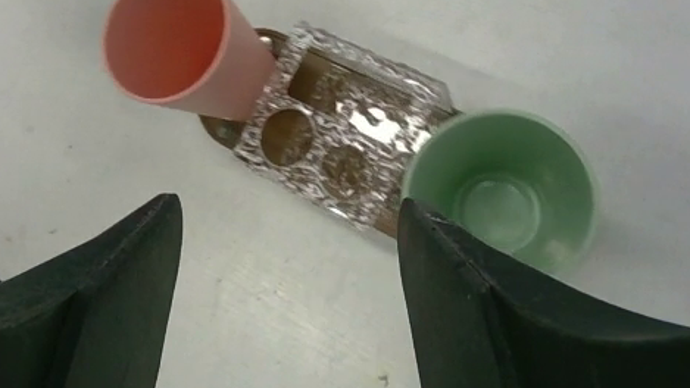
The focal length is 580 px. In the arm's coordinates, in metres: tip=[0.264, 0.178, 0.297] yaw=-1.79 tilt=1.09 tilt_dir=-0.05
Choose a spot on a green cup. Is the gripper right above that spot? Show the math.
Green cup: at (499, 172)
Where the gripper would land: (421, 238)
Error right in the image ~ 0.056 m
Error up in the image ~ 0.042 m
Image right, in the arm's axes = (cos(yaw), sin(yaw)) = (cos(-1.79), sin(-1.79)) = (-0.217, -0.976)
Image up, in the arm's axes = (-sin(yaw), cos(yaw)) = (0.976, -0.217)
Move = error right * image right + error up * image up = 0.056 * (-0.217, -0.976) + 0.042 * (0.976, -0.217) = (0.029, -0.064) m
Target = tip + move = (0.264, 0.178) + (0.029, -0.064) = (0.293, 0.114) m
Distance to move = sqrt(0.029**2 + (-0.064)**2) = 0.070 m
Lined up (within 0.02 m)? 0.070 >= 0.02, so no
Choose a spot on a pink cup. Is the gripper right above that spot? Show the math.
Pink cup: at (181, 47)
Where the gripper would land: (421, 238)
Error right in the image ~ -0.156 m
Error up in the image ~ 0.134 m
Image right, in the arm's axes = (cos(yaw), sin(yaw)) = (cos(-1.79), sin(-1.79)) = (-0.217, -0.976)
Image up, in the arm's axes = (-sin(yaw), cos(yaw)) = (0.976, -0.217)
Move = error right * image right + error up * image up = -0.156 * (-0.217, -0.976) + 0.134 * (0.976, -0.217) = (0.165, 0.123) m
Target = tip + move = (0.264, 0.178) + (0.165, 0.123) = (0.429, 0.301) m
Distance to move = sqrt(0.165**2 + 0.123**2) = 0.206 m
Lined up (within 0.02 m)? 0.206 >= 0.02, so no
